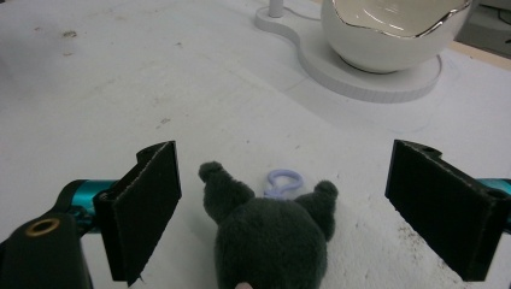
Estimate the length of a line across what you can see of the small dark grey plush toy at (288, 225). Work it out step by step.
True size ≈ 6.9 cm
Edge pixels: (218, 225), (334, 225)
Apparent size = 334 - 218 = 116 px
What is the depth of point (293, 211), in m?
0.138
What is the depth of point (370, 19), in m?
0.306
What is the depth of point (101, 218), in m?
0.064
